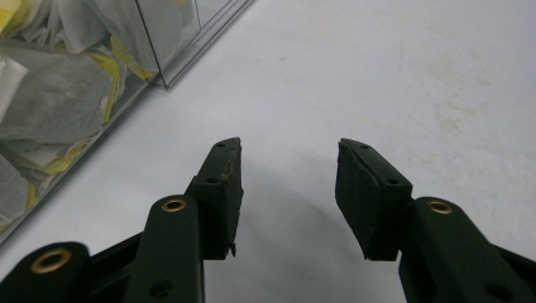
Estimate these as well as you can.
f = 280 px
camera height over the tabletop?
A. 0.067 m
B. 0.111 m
B
